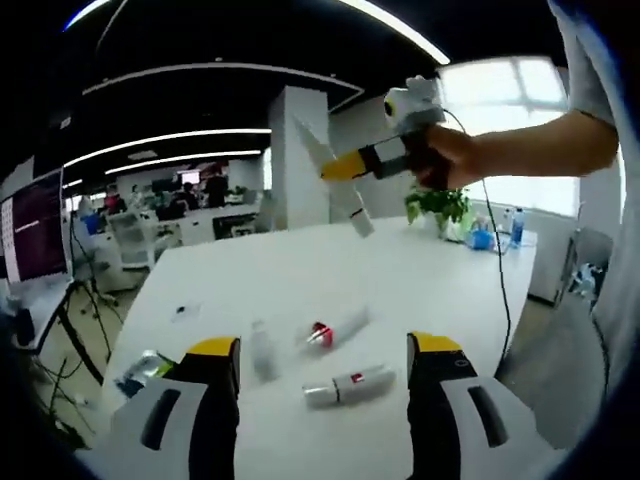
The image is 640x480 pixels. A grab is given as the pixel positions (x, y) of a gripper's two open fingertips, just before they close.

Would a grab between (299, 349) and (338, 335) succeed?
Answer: Yes

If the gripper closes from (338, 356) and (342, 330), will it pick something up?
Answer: No

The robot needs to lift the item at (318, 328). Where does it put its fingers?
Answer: [[302, 342], [338, 341]]

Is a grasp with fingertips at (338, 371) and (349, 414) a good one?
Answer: Yes

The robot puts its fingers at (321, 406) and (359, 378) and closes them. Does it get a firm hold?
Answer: No

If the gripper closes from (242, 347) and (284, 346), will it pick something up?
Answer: Yes

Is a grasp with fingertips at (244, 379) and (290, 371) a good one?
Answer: No

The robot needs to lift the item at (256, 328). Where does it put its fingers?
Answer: [[248, 352], [277, 348]]

